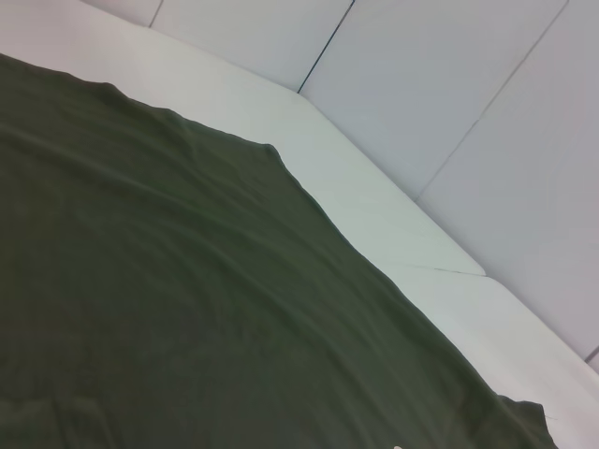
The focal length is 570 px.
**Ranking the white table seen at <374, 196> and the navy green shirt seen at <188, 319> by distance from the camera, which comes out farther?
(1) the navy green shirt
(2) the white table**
(2) the white table

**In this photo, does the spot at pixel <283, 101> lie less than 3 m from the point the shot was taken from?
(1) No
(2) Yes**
(2) Yes

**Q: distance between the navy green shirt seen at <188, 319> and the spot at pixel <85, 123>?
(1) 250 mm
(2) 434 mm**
(1) 250 mm

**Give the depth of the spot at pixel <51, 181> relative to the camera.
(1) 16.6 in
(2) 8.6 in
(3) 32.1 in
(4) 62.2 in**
(1) 16.6 in

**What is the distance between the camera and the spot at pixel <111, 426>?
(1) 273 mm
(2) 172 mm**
(1) 273 mm

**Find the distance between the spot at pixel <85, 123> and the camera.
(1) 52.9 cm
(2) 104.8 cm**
(1) 52.9 cm

